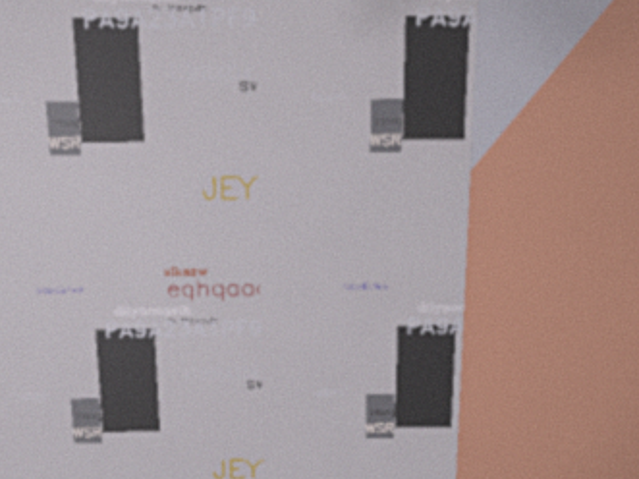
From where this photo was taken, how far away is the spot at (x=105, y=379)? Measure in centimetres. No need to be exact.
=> Roughly 29 centimetres.
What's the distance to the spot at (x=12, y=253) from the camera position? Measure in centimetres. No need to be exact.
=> Roughly 27 centimetres.
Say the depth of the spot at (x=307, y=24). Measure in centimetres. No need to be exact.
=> Roughly 26 centimetres.
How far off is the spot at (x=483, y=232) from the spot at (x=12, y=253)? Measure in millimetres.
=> Roughly 148 millimetres.
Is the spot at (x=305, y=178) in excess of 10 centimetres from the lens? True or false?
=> True.
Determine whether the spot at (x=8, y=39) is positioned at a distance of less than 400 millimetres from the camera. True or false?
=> True.
